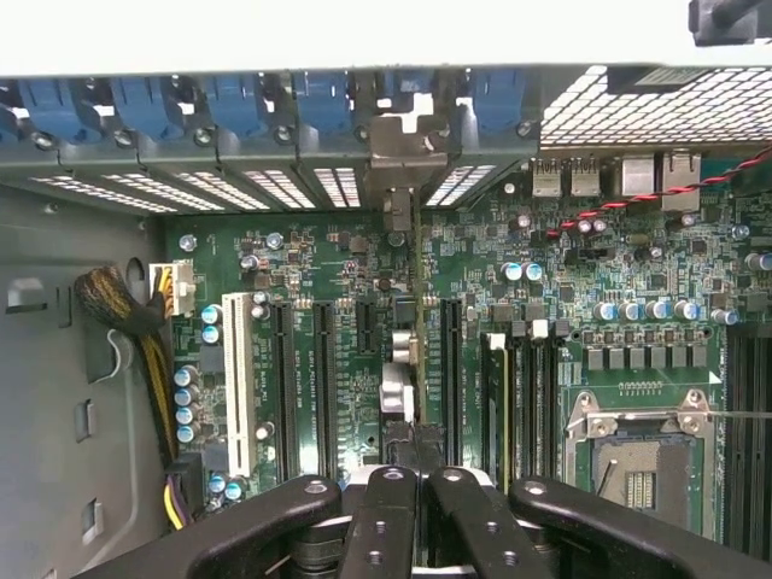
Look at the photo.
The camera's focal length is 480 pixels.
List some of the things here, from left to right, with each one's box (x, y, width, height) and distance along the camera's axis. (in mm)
- black power cable bundle: [75, 267, 104, 201]; 161 mm
- green motherboard: [166, 168, 606, 372]; 233 mm
- red twisted wire: [548, 145, 224, 91]; 206 mm

